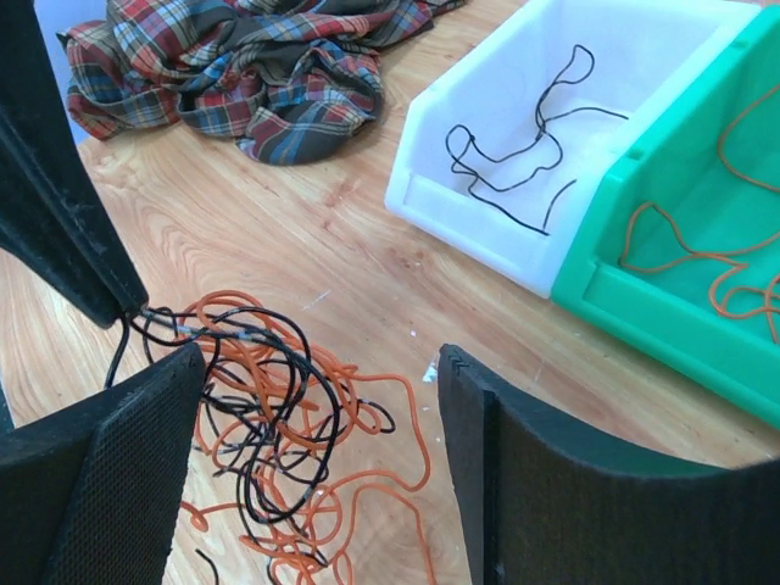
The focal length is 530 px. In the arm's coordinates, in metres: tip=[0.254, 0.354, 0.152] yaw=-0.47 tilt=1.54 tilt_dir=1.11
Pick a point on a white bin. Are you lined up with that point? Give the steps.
White bin: pixel (653, 42)
Going straight down, the gripper lands at: (410, 501)
Offset right in the picture ≈ 0.177 m
Offset up in the picture ≈ 0.227 m
Picture right, in the arm's axes = (cos(yaw), sin(yaw)) = (cos(-0.47), sin(-0.47)) = (0.892, -0.453)
Picture up, in the arm's axes = (-sin(yaw), cos(yaw)) = (0.453, 0.892)
Move = offset right * picture right + offset up * picture up = 0.177 * (0.892, -0.453) + 0.227 * (0.453, 0.892) = (0.261, 0.122) m
Goal = tip + move = (0.254, 0.354) + (0.261, 0.122) = (0.515, 0.476) m
Distance to move = sqrt(0.261^2 + 0.122^2) = 0.288 m
Lined up (within 0.02 m)? 0.288 >= 0.02, so no
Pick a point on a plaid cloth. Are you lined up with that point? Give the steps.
Plaid cloth: pixel (255, 70)
Going straight down, the gripper lands at: (410, 501)
Offset right in the picture ≈ -0.095 m
Offset up in the picture ≈ 0.348 m
Picture right, in the arm's axes = (cos(yaw), sin(yaw)) = (cos(-0.47), sin(-0.47)) = (0.892, -0.453)
Picture up, in the arm's axes = (-sin(yaw), cos(yaw)) = (0.453, 0.892)
Move = offset right * picture right + offset up * picture up = -0.095 * (0.892, -0.453) + 0.348 * (0.453, 0.892) = (0.073, 0.353) m
Goal = tip + move = (0.254, 0.354) + (0.073, 0.353) = (0.327, 0.707) m
Distance to move = sqrt(0.073^2 + 0.353^2) = 0.360 m
Lined up (within 0.02 m)? 0.360 >= 0.02, so no
